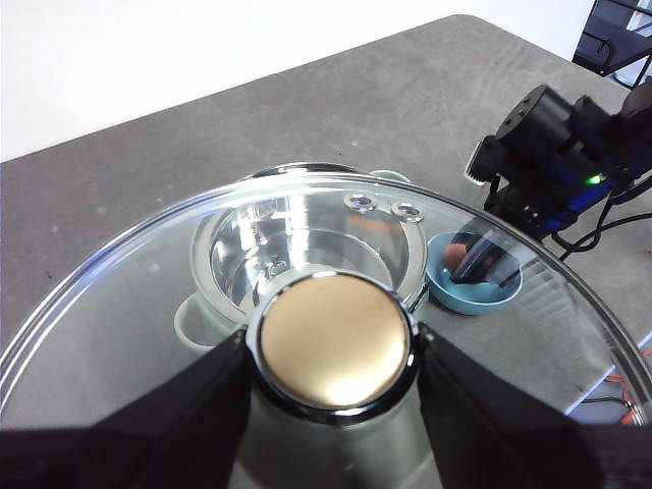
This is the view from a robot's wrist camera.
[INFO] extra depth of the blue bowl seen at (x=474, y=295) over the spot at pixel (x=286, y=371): 0.429 meters.
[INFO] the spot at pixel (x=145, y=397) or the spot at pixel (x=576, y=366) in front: The spot at pixel (x=145, y=397).
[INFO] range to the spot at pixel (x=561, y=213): 0.444 meters.
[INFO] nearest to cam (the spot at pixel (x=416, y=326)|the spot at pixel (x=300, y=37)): The spot at pixel (x=416, y=326).
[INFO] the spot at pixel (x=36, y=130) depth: 0.742 meters.
